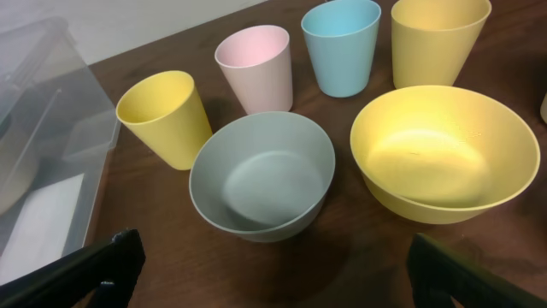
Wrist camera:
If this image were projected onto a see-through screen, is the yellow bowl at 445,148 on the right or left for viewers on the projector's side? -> right
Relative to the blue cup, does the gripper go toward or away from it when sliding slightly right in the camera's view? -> toward
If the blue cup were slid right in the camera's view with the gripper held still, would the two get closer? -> no
